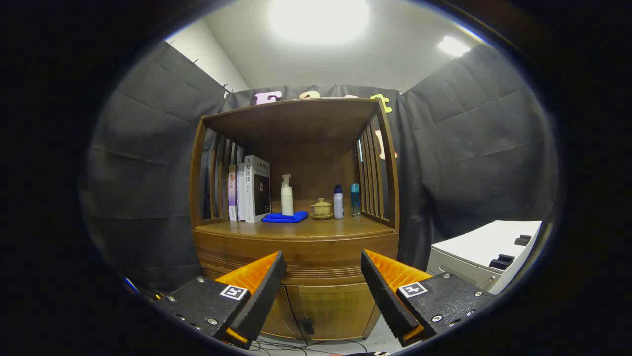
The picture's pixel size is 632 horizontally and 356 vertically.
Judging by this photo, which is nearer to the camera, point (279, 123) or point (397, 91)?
point (279, 123)

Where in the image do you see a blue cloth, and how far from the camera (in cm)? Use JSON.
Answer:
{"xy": [285, 218], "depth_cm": 50.1}

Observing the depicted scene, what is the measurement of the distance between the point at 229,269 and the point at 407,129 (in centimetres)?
148.1

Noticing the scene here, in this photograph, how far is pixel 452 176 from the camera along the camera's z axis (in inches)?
30.88

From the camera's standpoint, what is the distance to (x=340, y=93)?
130.0cm

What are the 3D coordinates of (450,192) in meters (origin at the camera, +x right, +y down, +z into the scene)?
(0.832, 0.054, 0.789)

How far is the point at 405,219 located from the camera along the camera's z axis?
109.8cm

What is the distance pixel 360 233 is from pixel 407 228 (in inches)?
39.49

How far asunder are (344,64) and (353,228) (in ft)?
6.574

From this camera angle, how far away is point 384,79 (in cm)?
142.5

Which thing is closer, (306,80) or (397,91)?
(397,91)

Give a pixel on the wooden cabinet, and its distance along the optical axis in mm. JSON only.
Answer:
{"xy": [296, 148], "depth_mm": 693}

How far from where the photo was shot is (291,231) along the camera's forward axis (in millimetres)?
359

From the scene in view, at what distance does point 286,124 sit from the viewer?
51.6 centimetres

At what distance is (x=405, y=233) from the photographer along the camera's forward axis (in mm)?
1079

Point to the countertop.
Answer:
[335, 226]

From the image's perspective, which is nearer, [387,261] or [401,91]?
[387,261]

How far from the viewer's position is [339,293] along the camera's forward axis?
0.269 m

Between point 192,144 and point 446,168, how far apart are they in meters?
1.783

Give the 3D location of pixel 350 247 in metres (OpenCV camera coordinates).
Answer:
(0.059, 0.141, 0.292)
